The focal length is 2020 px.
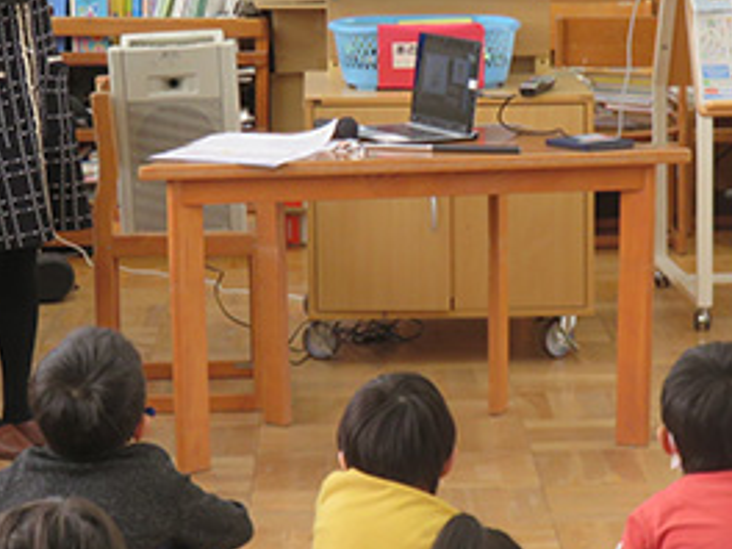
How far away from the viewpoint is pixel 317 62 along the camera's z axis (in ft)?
21.4

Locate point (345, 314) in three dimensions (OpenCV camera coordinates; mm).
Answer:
(-51, 100, 5028)

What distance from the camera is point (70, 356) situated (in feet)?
8.94

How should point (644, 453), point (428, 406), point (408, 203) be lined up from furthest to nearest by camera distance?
point (408, 203) → point (644, 453) → point (428, 406)

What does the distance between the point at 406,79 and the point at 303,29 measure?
1.64 metres

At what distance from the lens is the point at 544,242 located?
4.97m

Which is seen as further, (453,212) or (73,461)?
(453,212)

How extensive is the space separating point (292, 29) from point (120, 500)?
3914mm

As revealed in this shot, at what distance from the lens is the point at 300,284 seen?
5858mm

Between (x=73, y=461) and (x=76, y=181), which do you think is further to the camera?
(x=76, y=181)

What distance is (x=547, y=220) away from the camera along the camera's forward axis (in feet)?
16.3

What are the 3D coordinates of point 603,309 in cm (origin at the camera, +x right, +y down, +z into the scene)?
(66, 10, 556)

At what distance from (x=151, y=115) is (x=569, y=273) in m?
1.09

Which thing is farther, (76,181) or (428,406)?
(76,181)

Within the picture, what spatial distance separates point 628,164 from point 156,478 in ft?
5.44

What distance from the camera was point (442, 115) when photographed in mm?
4294

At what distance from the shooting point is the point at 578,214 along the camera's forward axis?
16.3 ft

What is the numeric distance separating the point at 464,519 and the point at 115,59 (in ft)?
9.03

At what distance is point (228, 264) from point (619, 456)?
88.5 inches

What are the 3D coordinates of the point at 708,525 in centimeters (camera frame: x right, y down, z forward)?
(45, 33, 262)

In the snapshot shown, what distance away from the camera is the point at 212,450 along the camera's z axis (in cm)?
430

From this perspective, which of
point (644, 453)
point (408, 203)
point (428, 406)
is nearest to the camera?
point (428, 406)

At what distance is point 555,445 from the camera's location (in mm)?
4269
